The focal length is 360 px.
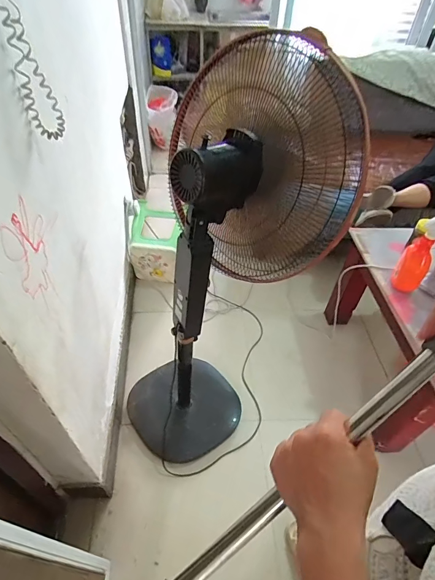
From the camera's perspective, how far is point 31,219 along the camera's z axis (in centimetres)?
72.1

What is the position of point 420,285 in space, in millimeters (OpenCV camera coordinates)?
(753, -7, 1368)

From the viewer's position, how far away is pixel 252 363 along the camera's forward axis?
1600mm

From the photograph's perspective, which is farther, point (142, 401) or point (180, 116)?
point (142, 401)

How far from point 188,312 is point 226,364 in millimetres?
636

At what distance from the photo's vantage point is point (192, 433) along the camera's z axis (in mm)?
1298

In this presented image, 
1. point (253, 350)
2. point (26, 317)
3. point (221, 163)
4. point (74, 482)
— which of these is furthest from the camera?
point (253, 350)

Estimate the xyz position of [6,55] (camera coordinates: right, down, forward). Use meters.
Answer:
(-0.377, -0.410, 0.679)

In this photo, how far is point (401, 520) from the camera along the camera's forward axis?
0.32 m

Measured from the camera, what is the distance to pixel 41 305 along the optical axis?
0.72 m

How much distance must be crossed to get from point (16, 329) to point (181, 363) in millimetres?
935

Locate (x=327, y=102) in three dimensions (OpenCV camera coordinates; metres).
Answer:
(0.196, -0.330, 0.700)

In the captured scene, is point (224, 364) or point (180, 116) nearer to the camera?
point (180, 116)

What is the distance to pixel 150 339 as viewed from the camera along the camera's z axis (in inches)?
68.55

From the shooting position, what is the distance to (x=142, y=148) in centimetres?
270.0

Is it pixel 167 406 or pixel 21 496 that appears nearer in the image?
pixel 21 496

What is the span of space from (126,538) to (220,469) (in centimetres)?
38.9

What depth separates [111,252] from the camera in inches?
63.76

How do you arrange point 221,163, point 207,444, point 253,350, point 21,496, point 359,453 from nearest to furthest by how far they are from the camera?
1. point 359,453
2. point 221,163
3. point 21,496
4. point 207,444
5. point 253,350

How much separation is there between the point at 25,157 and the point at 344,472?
768mm

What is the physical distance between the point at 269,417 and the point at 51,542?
0.92 m

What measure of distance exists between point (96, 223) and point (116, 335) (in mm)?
485

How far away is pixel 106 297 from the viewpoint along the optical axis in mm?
1327
